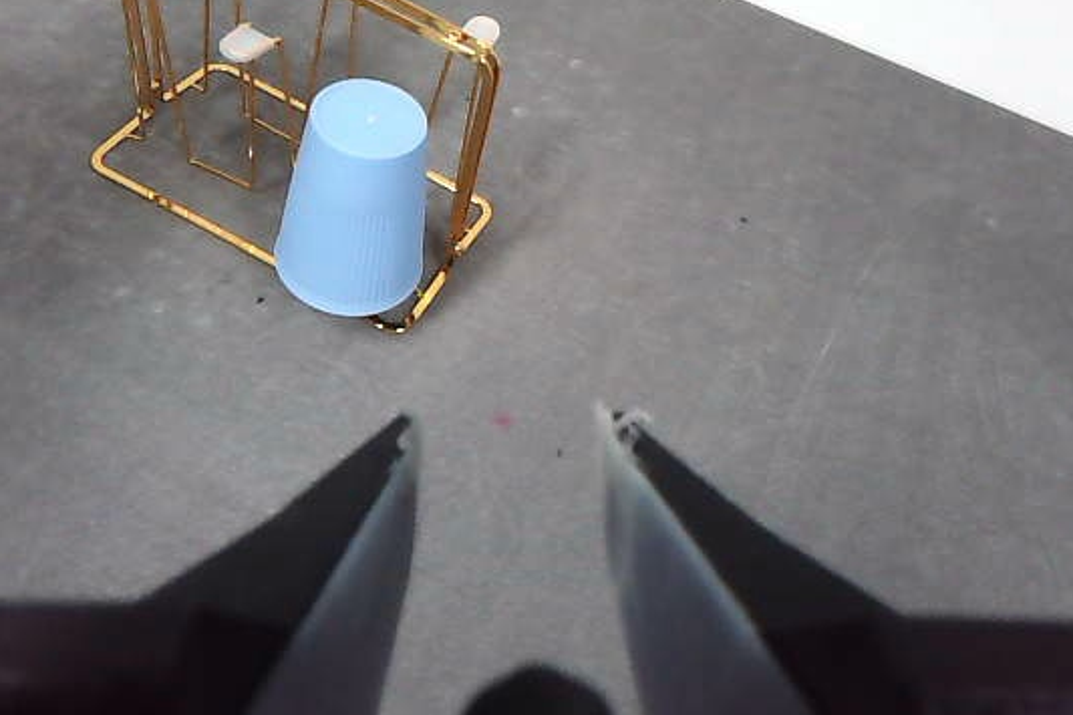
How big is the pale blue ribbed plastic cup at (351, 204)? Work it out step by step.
Real size ≈ 12.5 cm
Opposite edges: (346, 315), (357, 80)
Apparent size = sqrt((357 - 346)^2 + (315 - 80)^2) = 235 px
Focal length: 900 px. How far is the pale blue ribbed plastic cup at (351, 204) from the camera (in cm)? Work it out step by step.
Distance from the camera = focal length * real size / apparent size = 900 * 12.5 / 235 = 47.9 cm
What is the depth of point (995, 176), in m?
0.763
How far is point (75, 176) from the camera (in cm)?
54.7
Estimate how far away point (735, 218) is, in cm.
65.9
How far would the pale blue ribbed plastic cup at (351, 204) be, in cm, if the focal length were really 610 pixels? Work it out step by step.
Distance from the camera = focal length * real size / apparent size = 610 * 12.5 / 235 = 32.4 cm
